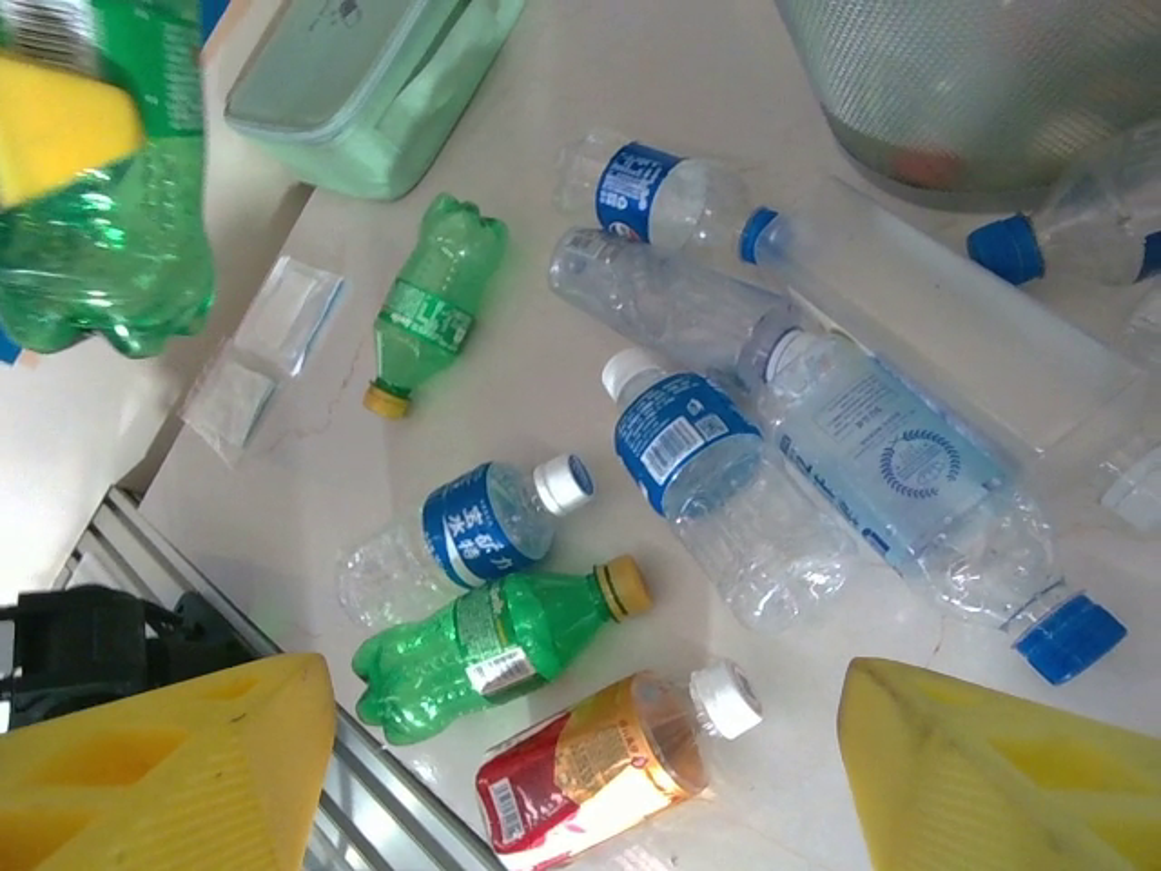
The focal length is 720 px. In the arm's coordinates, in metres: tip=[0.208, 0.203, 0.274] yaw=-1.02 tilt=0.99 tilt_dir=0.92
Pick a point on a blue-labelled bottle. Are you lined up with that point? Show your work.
Blue-labelled bottle: at (481, 527)
Where the gripper would land, going straight down: (882, 738)
Gap right in the picture ~ -0.175 m
Gap up in the picture ~ 0.104 m
Picture right, in the arm's axes = (cos(yaw), sin(yaw)) = (cos(-1.02), sin(-1.02)) = (0.523, -0.852)
Picture up, in the arm's axes = (-sin(yaw), cos(yaw)) = (0.852, 0.523)
Move = gap right * picture right + gap up * picture up = -0.175 * (0.523, -0.852) + 0.104 * (0.852, 0.523) = (-0.003, 0.203) m
Goal = tip + move = (0.208, 0.203) + (-0.003, 0.203) = (0.205, 0.406) m
Distance to move = sqrt((-0.003)**2 + 0.203**2) = 0.203 m
Lined up (within 0.02 m)? 0.203 >= 0.02, so no
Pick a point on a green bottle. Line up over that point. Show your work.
Green bottle: at (490, 636)
Where the gripper would land, going straight down: (882, 738)
Gap right in the picture ~ -0.166 m
Gap up in the picture ~ 0.048 m
Picture right, in the arm's axes = (cos(yaw), sin(yaw)) = (cos(-1.02), sin(-1.02)) = (0.523, -0.852)
Picture up, in the arm's axes = (-sin(yaw), cos(yaw)) = (0.852, 0.523)
Move = gap right * picture right + gap up * picture up = -0.166 * (0.523, -0.852) + 0.048 * (0.852, 0.523) = (-0.046, 0.167) m
Goal = tip + move = (0.208, 0.203) + (-0.046, 0.167) = (0.162, 0.370) m
Distance to move = sqrt((-0.046)**2 + 0.167**2) = 0.173 m
Already lined up (within 0.02 m)? 0.173 >= 0.02, so no
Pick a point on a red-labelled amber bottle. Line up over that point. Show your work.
Red-labelled amber bottle: at (599, 763)
Where the gripper would land, going straight down: (882, 738)
Gap right in the picture ~ -0.107 m
Gap up in the picture ~ -0.010 m
Picture right, in the arm's axes = (cos(yaw), sin(yaw)) = (cos(-1.02), sin(-1.02)) = (0.523, -0.852)
Picture up, in the arm's axes = (-sin(yaw), cos(yaw)) = (0.852, 0.523)
Move = gap right * picture right + gap up * picture up = -0.107 * (0.523, -0.852) + (-0.010) * (0.852, 0.523) = (-0.064, 0.086) m
Goal = tip + move = (0.208, 0.203) + (-0.064, 0.086) = (0.144, 0.289) m
Distance to move = sqrt((-0.064)**2 + 0.086**2) = 0.107 m
Already lined up (within 0.02 m)? 0.107 >= 0.02, so no
